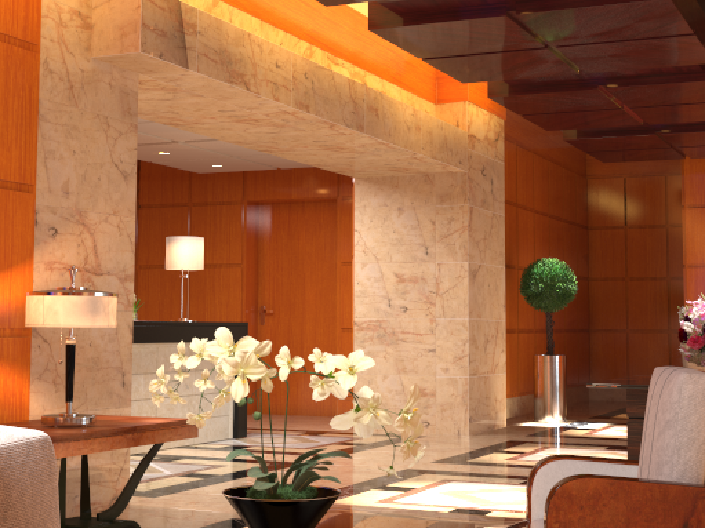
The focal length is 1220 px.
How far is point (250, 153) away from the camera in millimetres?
12940

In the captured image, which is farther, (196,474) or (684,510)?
(196,474)

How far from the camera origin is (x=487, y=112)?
1353cm

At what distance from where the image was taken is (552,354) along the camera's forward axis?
14.8 metres

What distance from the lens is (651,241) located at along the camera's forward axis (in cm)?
1887

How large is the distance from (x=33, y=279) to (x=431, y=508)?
2.80 metres

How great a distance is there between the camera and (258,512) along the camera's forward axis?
131 inches

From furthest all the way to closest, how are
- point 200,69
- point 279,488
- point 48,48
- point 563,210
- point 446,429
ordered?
point 563,210, point 446,429, point 200,69, point 48,48, point 279,488

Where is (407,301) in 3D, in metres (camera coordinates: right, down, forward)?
(0.58, 0.39, 13.04)

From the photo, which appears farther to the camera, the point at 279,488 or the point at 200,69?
the point at 200,69

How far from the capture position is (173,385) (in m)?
11.1

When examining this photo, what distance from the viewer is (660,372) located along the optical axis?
478 centimetres

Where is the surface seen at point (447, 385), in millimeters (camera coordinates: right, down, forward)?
(987, 1258, 12823)

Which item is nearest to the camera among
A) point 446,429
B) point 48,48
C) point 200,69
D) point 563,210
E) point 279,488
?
point 279,488

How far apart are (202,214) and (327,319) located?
83.8 inches

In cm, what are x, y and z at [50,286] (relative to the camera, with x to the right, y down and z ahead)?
(-174, 13, 699)

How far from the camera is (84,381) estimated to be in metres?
7.29

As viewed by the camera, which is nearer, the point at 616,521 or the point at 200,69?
the point at 616,521

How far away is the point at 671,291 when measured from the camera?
18.7 m

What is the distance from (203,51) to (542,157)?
32.0 feet

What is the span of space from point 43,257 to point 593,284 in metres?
13.4

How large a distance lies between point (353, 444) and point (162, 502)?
4.10 metres

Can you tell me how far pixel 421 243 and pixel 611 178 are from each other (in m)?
7.07
